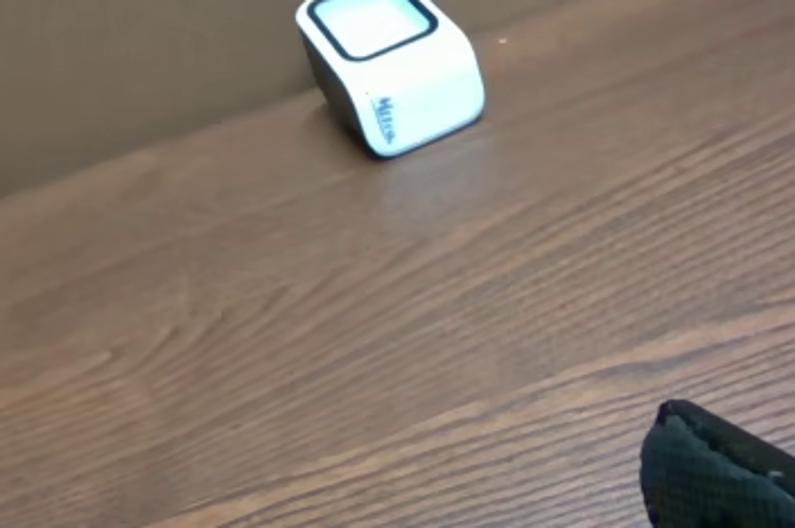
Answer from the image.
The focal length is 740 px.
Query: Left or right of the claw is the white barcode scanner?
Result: Right.
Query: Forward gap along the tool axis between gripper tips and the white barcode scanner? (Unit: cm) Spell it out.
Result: Thirty-nine centimetres.
